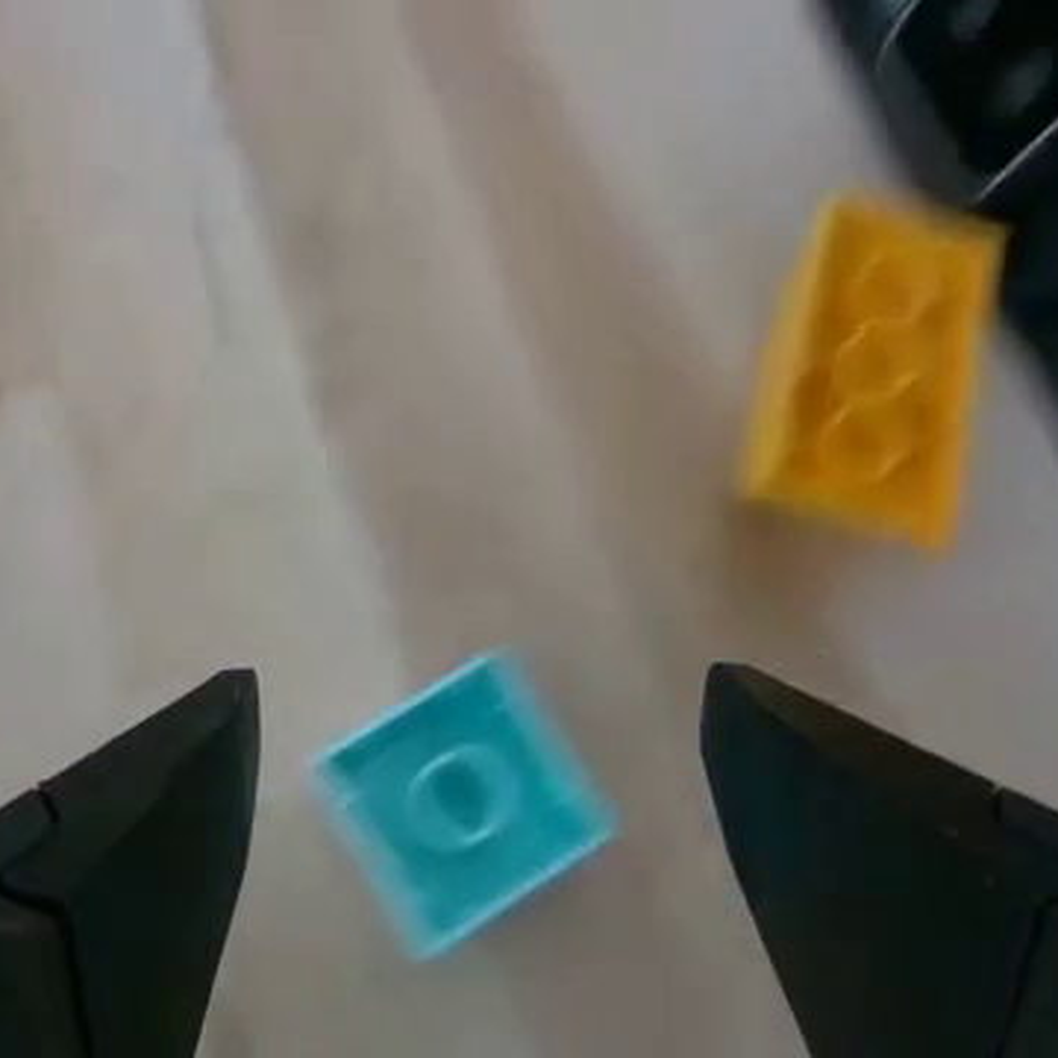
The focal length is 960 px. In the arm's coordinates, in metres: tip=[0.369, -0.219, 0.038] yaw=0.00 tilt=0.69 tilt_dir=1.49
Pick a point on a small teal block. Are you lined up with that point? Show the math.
Small teal block: pixel (459, 800)
Going straight down, the gripper lands at: (457, 741)
Offset right in the image ≈ 0.000 m
Offset up in the image ≈ -0.008 m
Image right, in the arm's axes = (cos(yaw), sin(yaw)) = (cos(0.00), sin(0.00)) = (1.000, 0.000)
Image up, in the arm's axes = (-sin(yaw), cos(yaw)) = (0.000, 1.000)
Move = offset right × image right + offset up × image up = 0.000 × (1.000, 0.000) + (-0.008) × (0.000, 1.000) = (0.000, -0.008) m
Target = tip + move = (0.369, -0.219) + (0.000, -0.008) = (0.369, -0.227) m
Distance to move = √(0.000² + (-0.008)²) = 0.008 m
Lined up (within 0.02 m)? 0.008 < 0.02, so yes
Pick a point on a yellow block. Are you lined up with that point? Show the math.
Yellow block: pixel (871, 365)
Going straight down, the gripper lands at: (457, 741)
Offset right in the image ≈ 0.074 m
Offset up in the image ≈ 0.066 m
Image right, in the arm's axes = (cos(yaw), sin(yaw)) = (cos(0.00), sin(0.00)) = (1.000, 0.000)
Image up, in the arm's axes = (-sin(yaw), cos(yaw)) = (0.000, 1.000)
Move = offset right × image right + offset up × image up = 0.074 × (1.000, 0.000) + 0.066 × (0.000, 1.000) = (0.074, 0.066) m
Target = tip + move = (0.369, -0.219) + (0.074, 0.066) = (0.443, -0.153) m
Distance to move = √(0.074² + 0.066²) = 0.099 m
Lined up (within 0.02 m)? 0.099 ≥ 0.02, so no
